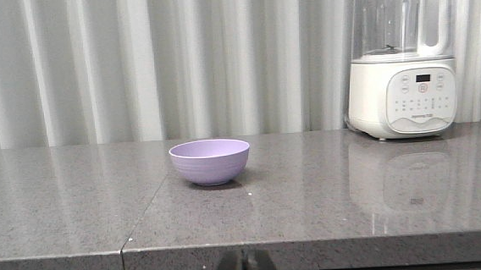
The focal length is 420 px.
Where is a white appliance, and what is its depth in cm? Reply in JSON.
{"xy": [403, 85], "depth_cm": 84.2}
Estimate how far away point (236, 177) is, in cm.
71.3
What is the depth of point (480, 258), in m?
0.482
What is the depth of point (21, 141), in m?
1.104
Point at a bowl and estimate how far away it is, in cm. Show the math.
Location: (209, 162)
Edge pixels: (172, 162), (246, 162)
Apparent span = 246 - 172 = 74 px
Actual span ≈ 11.6 cm
Depth = focal length · actual span / apparent span = 420 · 11.6 / 74 = 65.8 cm
